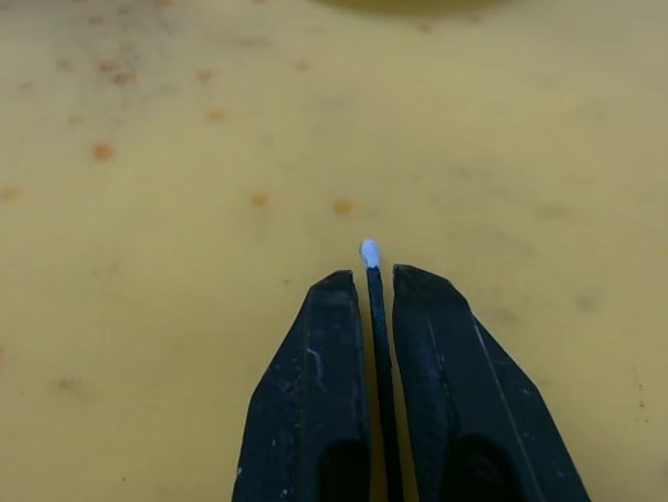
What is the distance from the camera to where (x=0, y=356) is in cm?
10.8

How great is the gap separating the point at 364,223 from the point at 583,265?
53mm

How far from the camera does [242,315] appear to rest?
0.111m

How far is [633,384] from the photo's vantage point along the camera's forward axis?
0.101 metres

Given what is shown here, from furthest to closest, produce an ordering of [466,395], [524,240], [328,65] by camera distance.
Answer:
[328,65] → [524,240] → [466,395]

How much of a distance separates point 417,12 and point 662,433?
0.150 m

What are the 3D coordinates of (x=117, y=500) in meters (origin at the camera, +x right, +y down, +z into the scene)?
(-0.040, 0.046, 0.092)

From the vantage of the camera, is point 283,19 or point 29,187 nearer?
point 29,187

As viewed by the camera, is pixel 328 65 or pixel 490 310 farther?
pixel 328 65

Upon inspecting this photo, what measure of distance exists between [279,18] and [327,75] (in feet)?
0.122

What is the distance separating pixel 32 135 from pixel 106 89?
1.05 inches

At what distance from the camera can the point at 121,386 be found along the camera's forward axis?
4.08 inches

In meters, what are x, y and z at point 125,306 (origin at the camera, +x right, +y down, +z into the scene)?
(-0.048, 0.013, 0.113)

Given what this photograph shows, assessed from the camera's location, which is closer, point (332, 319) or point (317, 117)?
point (332, 319)

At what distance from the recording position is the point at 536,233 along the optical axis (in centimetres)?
12.2

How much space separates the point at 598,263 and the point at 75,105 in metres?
0.156

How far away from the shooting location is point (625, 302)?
0.365 ft

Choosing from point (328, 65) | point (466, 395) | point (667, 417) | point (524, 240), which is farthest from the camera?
point (328, 65)

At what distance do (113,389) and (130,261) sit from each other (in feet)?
0.102

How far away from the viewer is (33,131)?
0.480ft

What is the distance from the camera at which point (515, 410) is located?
65 mm

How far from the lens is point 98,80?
15.8 centimetres

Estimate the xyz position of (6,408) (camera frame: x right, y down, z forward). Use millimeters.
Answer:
(-68, 33, 102)
